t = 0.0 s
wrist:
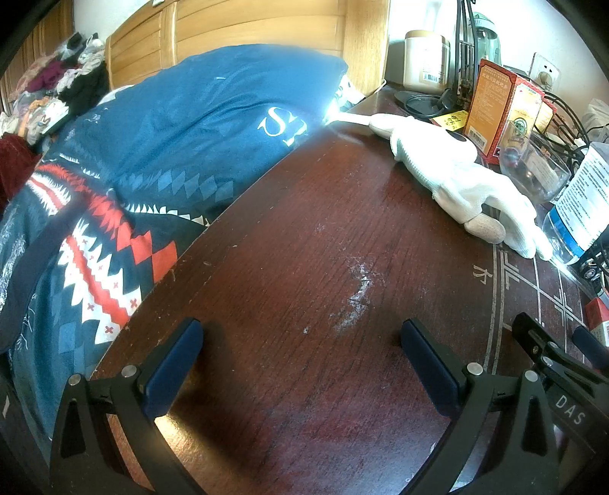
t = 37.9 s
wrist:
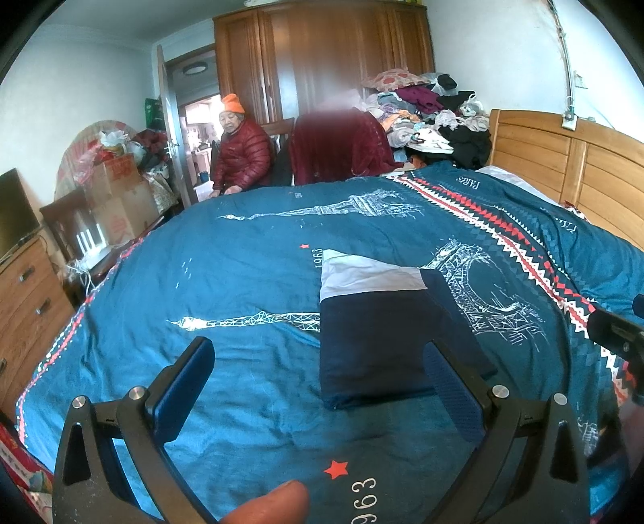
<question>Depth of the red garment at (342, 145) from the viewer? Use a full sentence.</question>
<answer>The camera is separated from the red garment at (342, 145) by 140.9 cm.</answer>
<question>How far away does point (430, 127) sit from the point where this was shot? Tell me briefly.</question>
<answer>Point (430, 127) sits 133.9 cm from the camera.</answer>
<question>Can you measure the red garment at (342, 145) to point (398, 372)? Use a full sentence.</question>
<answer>From the red garment at (342, 145) to point (398, 372) it is 142.8 cm.</answer>
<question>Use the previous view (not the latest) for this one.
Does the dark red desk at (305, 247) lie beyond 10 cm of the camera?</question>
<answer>yes</answer>
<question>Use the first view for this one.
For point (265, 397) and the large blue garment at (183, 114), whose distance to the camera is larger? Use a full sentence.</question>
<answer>Looking at point (265, 397) and the large blue garment at (183, 114), the one further back is the large blue garment at (183, 114).</answer>
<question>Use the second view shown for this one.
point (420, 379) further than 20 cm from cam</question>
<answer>yes</answer>
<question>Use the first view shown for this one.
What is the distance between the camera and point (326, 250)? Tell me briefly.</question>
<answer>The image puts point (326, 250) at a depth of 15.2 cm.</answer>
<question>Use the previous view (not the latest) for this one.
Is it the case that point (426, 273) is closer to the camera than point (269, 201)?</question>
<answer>yes</answer>
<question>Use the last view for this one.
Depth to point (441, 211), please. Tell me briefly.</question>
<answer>Point (441, 211) sits 78.4 cm from the camera.</answer>
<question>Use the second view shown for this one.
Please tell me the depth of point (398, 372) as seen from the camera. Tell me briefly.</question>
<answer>The range from the camera to point (398, 372) is 30.8 cm.</answer>
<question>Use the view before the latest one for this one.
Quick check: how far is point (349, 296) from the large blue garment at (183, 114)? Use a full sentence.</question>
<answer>The actual distance between point (349, 296) and the large blue garment at (183, 114) is close to 27.4 cm.</answer>
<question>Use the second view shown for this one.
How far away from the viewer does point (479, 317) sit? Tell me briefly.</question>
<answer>The camera sees point (479, 317) at a depth of 38.8 cm.</answer>
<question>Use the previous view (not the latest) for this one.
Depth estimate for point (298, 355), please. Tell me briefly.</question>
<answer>The depth of point (298, 355) is 11.4 cm.</answer>
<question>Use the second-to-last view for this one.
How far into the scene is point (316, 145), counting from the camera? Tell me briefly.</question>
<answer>The camera's distance to point (316, 145) comes out to 22.6 cm.</answer>
